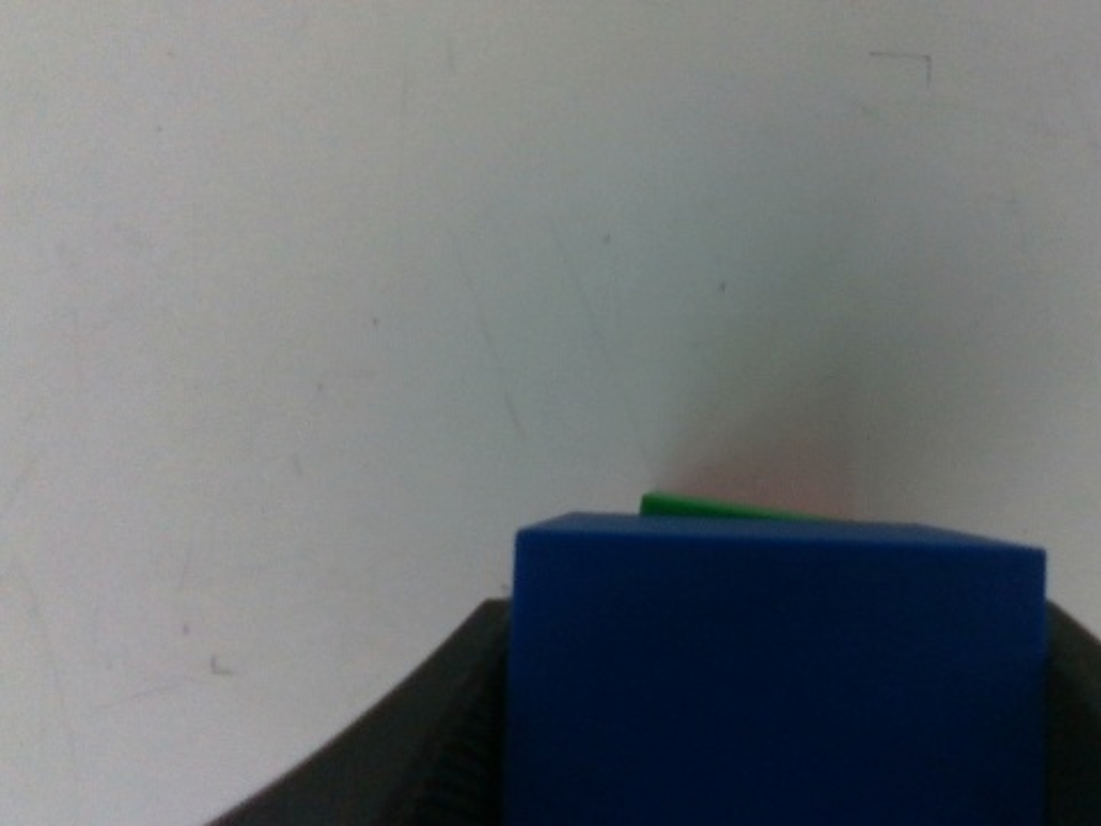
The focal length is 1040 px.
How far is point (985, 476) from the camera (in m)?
0.256
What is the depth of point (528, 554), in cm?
10.6
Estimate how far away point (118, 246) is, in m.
0.249
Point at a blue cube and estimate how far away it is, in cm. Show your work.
Position in the image: (776, 673)
Edge pixels: (508, 669), (1042, 669)
Size in the image = 1042 - 508 = 534 px
Actual size ~ 5.3 cm
Depth = focal length * actual size / size in the image = 1040 * 5.3 / 534 = 10.3 cm
